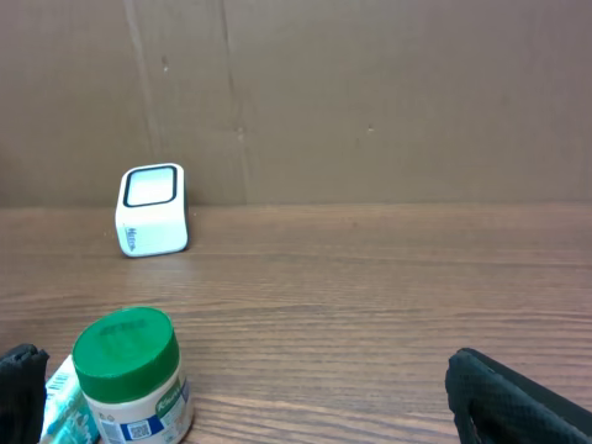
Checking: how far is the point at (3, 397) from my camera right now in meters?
0.074 m
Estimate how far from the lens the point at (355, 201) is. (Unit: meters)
0.633 m
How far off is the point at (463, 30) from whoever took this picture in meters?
0.519 m
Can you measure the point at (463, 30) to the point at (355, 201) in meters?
0.265 m
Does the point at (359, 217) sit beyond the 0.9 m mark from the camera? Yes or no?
No
